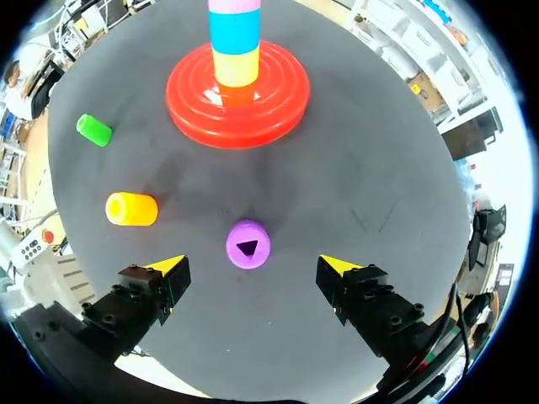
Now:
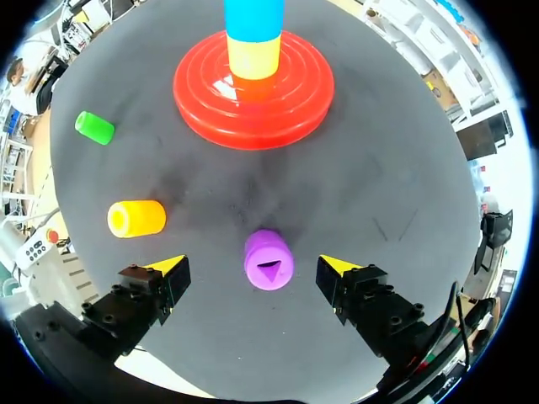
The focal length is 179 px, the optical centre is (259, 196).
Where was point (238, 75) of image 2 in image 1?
[223, 83]
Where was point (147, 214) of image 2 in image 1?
[141, 206]
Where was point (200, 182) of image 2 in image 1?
[189, 178]
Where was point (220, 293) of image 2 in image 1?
[207, 282]
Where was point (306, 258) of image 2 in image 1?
[288, 247]
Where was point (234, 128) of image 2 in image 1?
[219, 130]
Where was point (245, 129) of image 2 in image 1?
[228, 130]
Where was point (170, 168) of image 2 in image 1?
[163, 167]
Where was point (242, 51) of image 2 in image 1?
[226, 63]
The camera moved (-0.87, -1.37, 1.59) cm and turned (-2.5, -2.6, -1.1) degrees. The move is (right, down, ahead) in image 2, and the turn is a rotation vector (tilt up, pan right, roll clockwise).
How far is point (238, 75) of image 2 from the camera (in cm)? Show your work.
Same point in image 1: (223, 83)
Lens distortion: too large to triangulate
Estimated depth ≈ 13.4 cm
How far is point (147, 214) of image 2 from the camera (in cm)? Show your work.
Same point in image 1: (141, 206)
Lens distortion: too large to triangulate
Estimated depth ≈ 12.8 cm
